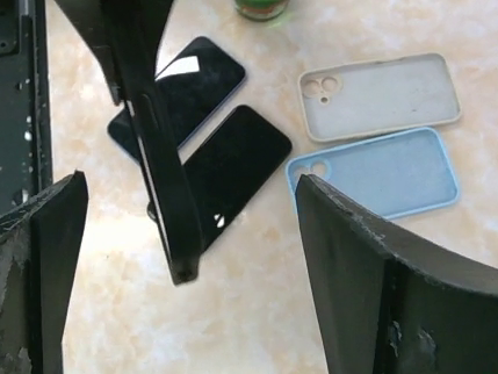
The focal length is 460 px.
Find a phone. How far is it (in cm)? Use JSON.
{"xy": [246, 149], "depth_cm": 44.7}
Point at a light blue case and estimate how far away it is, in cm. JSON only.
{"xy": [398, 173], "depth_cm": 43.0}
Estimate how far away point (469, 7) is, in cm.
47.5
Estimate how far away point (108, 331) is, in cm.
41.8
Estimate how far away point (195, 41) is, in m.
0.49
